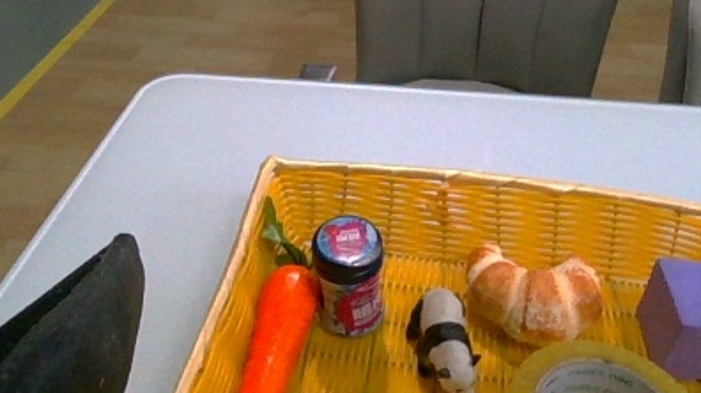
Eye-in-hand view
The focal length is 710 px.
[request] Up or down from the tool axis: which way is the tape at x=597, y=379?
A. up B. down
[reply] B
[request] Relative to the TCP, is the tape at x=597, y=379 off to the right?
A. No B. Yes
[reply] B
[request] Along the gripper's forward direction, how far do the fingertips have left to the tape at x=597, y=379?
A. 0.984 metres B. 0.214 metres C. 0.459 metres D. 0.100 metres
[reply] B
